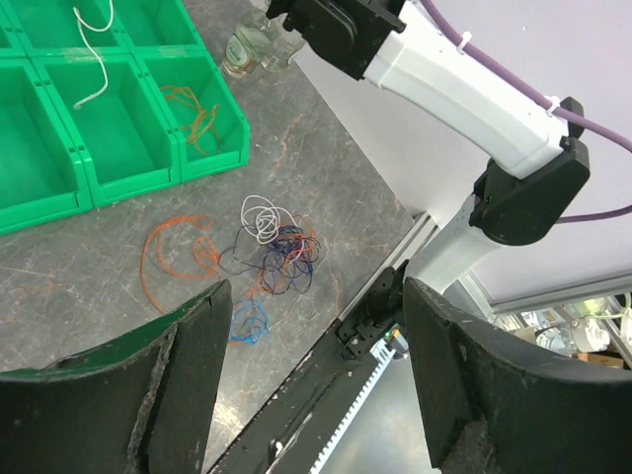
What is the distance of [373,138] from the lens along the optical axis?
87.5 centimetres

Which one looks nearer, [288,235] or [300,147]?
[288,235]

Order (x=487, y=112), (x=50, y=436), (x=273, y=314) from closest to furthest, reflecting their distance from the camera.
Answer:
(x=50, y=436) → (x=487, y=112) → (x=273, y=314)

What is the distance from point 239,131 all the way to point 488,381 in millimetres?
593

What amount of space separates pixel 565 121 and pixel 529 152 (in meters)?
0.04

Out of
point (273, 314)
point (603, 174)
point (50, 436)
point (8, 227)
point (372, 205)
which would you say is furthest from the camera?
point (372, 205)

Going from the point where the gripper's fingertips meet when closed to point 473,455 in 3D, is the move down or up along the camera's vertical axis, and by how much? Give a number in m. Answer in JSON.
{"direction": "down", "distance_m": 0.027}

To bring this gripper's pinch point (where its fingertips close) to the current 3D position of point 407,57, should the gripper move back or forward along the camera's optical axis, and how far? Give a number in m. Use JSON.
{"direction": "forward", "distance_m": 0.160}

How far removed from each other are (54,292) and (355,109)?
0.66m

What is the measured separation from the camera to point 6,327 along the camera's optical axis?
422mm

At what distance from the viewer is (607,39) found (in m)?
0.57

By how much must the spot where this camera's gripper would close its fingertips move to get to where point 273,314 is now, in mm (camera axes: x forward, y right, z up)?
(459, -75, -101)

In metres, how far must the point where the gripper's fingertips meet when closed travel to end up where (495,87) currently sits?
0.27

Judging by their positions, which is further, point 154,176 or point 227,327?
point 154,176

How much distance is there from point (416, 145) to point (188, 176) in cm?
49.3

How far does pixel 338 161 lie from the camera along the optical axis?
0.81 meters

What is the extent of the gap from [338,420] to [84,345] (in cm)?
37.8

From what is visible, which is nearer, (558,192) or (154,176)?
(558,192)

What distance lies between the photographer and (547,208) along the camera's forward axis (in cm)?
36.2

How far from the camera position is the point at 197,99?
64.9 centimetres

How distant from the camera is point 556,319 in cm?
89.5

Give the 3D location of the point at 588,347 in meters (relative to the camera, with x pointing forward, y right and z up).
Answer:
(0.760, 0.527, -0.217)

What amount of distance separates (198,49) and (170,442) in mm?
633

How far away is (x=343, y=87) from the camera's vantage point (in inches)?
33.17

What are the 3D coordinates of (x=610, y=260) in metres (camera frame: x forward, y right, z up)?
(0.734, 0.553, -0.043)

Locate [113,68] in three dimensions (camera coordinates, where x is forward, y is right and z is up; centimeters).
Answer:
(52.2, -28.5, 23.0)

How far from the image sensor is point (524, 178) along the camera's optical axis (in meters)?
0.36
